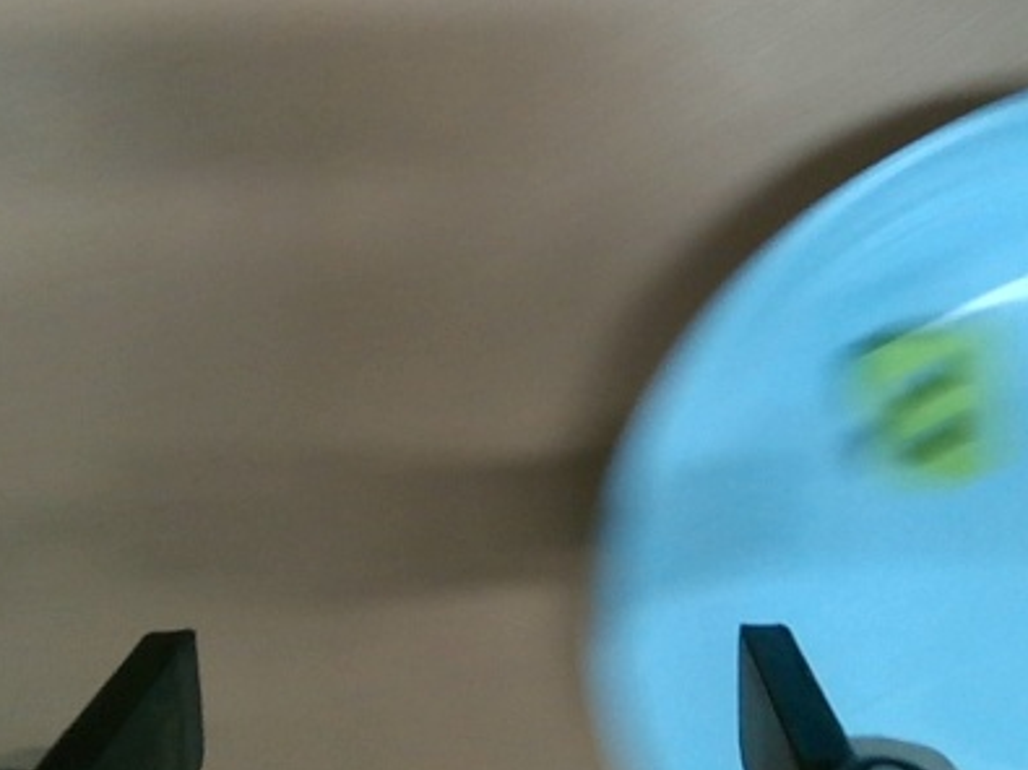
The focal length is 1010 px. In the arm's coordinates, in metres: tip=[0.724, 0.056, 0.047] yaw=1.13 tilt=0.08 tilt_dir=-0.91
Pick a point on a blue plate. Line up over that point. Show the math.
Blue plate: at (1011, 430)
Going straight down, the gripper lands at: (489, 523)
Offset right in the image ≈ 0.105 m
Offset up in the image ≈ 0.022 m
Image right, in the arm's axes = (cos(yaw), sin(yaw)) = (cos(1.13), sin(1.13)) = (0.427, 0.904)
Image up, in the arm's axes = (-sin(yaw), cos(yaw)) = (-0.904, 0.427)
Move = offset right · image right + offset up · image up = 0.105 · (0.427, 0.904) + 0.022 · (-0.904, 0.427) = (0.025, 0.104) m
Goal = tip + move = (0.724, 0.056) + (0.025, 0.104) = (0.749, 0.160) m
Distance to move = √(0.025² + 0.104²) = 0.107 m
Already lined up (within 0.02 m)? 0.107 ≥ 0.02, so no
